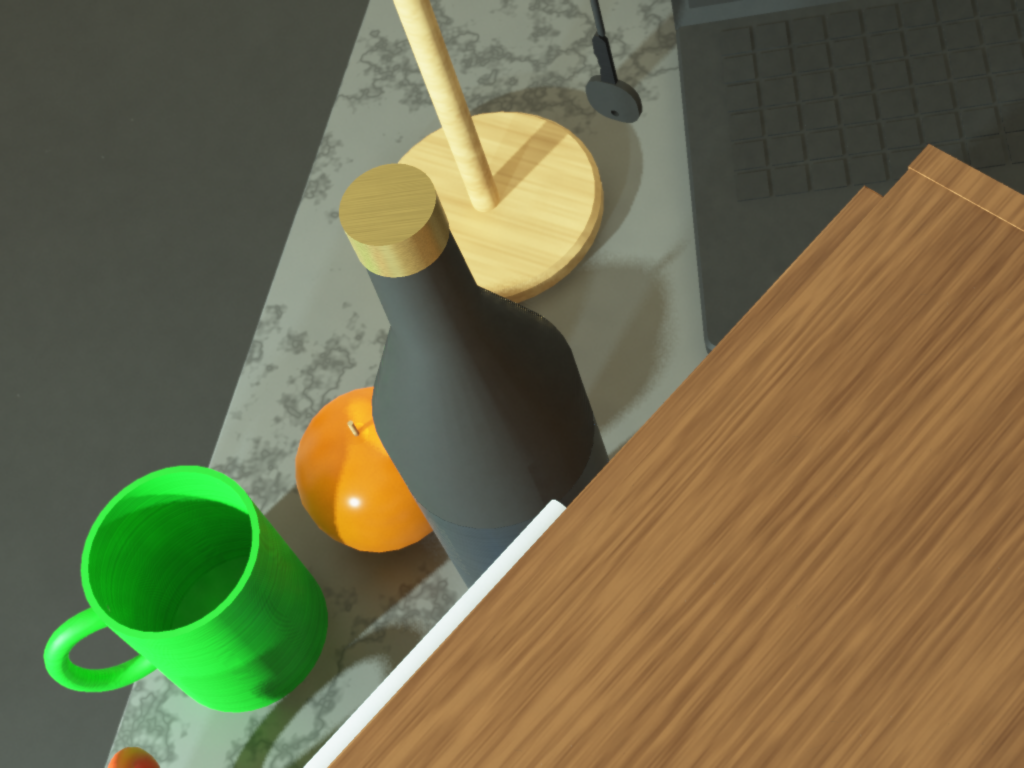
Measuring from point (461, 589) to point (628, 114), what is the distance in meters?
0.229

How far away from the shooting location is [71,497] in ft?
5.358

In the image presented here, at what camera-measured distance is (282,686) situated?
2.402 feet

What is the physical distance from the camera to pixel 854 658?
377 millimetres

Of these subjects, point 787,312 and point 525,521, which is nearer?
point 787,312

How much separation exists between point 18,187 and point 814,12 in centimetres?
123.7

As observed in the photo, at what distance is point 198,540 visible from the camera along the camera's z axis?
75.1 centimetres

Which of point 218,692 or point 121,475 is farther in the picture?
point 121,475

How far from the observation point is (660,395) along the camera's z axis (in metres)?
0.777

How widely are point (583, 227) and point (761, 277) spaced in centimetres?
9.5

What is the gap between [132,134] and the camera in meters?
1.861

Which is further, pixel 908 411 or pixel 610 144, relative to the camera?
pixel 610 144

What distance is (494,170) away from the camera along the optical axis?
33.33 inches

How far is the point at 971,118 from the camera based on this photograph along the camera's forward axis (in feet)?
2.632

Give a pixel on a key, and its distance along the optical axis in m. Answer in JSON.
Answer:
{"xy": [611, 89], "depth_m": 0.692}

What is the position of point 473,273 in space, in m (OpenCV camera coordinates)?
(-0.019, -0.056, 0.817)

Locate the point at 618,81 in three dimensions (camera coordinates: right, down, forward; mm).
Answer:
(45, -129, 689)

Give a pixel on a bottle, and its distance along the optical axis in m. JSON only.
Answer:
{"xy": [465, 379], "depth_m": 0.535}

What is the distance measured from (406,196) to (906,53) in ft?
1.429
